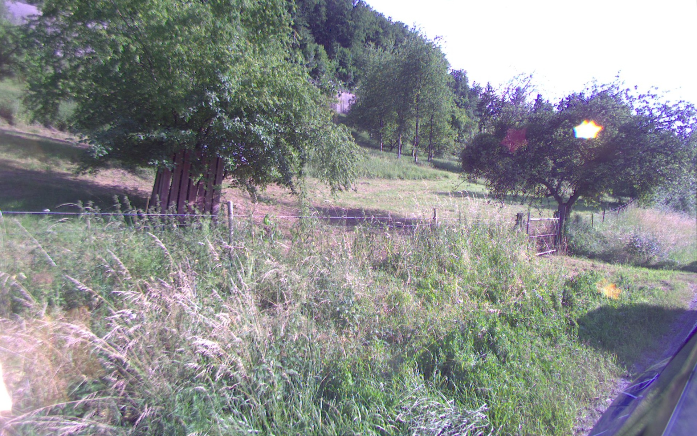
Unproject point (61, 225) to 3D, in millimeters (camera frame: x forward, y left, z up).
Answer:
(6453, 5051, -197)

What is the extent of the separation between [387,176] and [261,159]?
2829 centimetres

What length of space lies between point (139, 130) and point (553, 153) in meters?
15.7

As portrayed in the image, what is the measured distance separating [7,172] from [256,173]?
245 inches

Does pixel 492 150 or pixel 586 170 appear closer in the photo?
pixel 586 170

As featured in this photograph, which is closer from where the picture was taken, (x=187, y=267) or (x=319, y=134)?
(x=187, y=267)

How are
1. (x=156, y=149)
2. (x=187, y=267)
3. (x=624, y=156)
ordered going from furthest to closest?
(x=624, y=156)
(x=156, y=149)
(x=187, y=267)

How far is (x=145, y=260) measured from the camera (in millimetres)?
3647

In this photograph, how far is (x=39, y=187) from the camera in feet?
28.9

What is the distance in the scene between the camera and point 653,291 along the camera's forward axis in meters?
6.65

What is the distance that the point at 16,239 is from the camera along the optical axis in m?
5.27

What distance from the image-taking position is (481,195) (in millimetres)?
30000

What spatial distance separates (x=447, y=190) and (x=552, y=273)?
82.3 ft

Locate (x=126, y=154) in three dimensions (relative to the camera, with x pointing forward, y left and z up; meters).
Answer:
(7.72, 4.65, 1.22)

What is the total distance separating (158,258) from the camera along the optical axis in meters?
3.78

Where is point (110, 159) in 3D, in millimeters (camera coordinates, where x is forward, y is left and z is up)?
(8285, 5374, 1194)

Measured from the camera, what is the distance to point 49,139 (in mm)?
16514

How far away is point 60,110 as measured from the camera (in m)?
7.59

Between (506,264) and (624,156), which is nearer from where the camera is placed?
(506,264)

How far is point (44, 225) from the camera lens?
20.4ft

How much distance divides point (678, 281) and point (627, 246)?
513 cm

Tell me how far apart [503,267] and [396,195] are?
1840 centimetres

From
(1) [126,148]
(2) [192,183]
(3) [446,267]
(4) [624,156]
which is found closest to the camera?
(3) [446,267]
